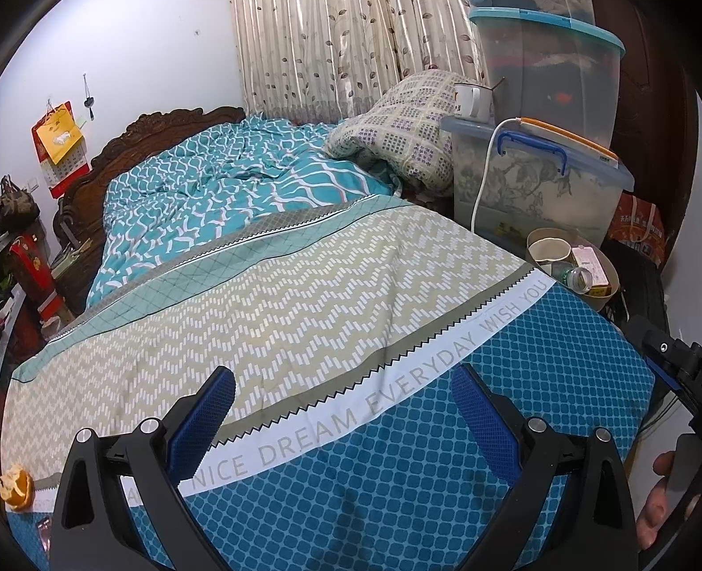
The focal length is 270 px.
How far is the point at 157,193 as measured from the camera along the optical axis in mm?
1168

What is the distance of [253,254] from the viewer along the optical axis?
0.494 metres

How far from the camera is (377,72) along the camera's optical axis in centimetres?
110.0

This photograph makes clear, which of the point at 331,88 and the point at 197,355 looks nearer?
the point at 197,355

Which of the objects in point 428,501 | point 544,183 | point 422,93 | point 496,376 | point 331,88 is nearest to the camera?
point 428,501

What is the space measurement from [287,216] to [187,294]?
0.264 meters

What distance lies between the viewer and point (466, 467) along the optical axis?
175 mm

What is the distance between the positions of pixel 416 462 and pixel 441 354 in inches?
4.65

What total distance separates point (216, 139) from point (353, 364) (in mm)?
2026

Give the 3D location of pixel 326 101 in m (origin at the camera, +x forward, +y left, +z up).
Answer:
(1.413, 0.145, 1.150)

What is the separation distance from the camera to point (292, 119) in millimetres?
1695

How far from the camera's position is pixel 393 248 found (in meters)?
0.431

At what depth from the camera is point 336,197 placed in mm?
660

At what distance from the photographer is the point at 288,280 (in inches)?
16.28

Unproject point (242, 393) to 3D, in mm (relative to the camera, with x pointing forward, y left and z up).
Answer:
(257, 115, -114)

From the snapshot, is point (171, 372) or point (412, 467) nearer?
point (412, 467)

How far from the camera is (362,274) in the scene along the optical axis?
1.308 feet

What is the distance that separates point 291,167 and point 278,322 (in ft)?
2.478

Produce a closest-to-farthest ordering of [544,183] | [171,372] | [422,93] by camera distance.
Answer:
[171,372], [544,183], [422,93]

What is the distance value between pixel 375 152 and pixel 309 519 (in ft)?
2.428

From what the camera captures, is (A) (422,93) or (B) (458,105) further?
(A) (422,93)

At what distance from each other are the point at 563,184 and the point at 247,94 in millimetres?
2393

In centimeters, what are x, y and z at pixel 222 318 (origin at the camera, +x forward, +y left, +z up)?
(35.8, 18.5, -4.6)
